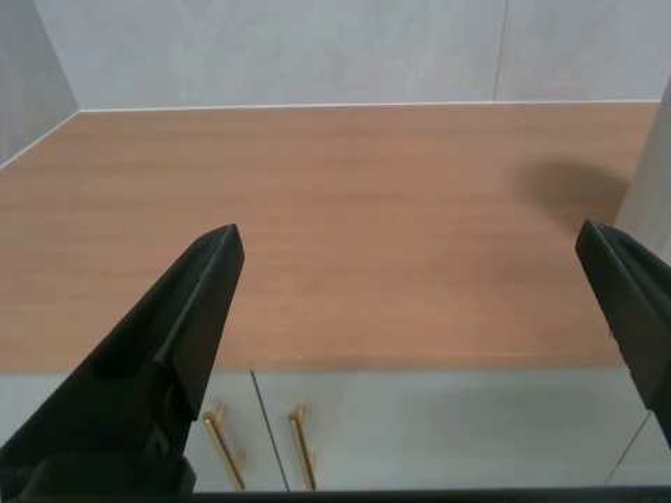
<question>Distance from camera: which is greater, the spot at (404,310) or the spot at (318,224)?</question>
<answer>the spot at (318,224)</answer>
<question>Distance from camera: which is greater, the spot at (225,422) or the spot at (459,178)?</question>
<answer>the spot at (459,178)</answer>
<question>Distance from camera: which is greater, the spot at (489,401) or the spot at (585,183)?</question>
<answer>the spot at (585,183)</answer>
<question>What is the depth value of the spot at (207,425)?</question>
<answer>434 mm</answer>
